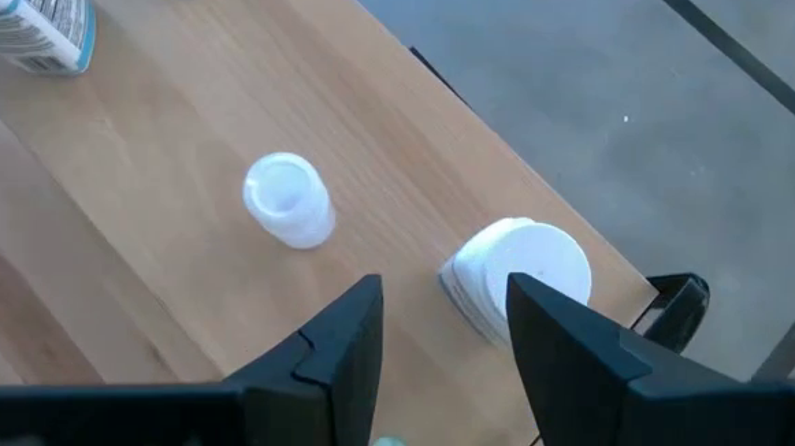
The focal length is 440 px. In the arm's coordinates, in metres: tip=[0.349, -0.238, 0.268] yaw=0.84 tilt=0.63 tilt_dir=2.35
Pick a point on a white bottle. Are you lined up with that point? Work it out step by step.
White bottle: at (28, 8)
Where the gripper would land if it went straight down: (418, 316)
Error right in the picture: about -0.187 m
Error up in the picture: about 0.136 m
Picture right, in the arm's axes = (cos(yaw), sin(yaw)) = (cos(0.84), sin(0.84)) = (0.667, 0.745)
Picture up, in the arm's axes = (-sin(yaw), cos(yaw)) = (-0.745, 0.667)
Move = error right * picture right + error up * picture up = -0.187 * (0.667, 0.745) + 0.136 * (-0.745, 0.667) = (-0.226, -0.049) m
New position = tip + move = (0.349, -0.238) + (-0.226, -0.049) = (0.123, -0.287) m
Distance to move = sqrt((-0.226)^2 + (-0.049)^2) = 0.231 m
Lined up (within 0.02 m)? 0.231 >= 0.02, so no
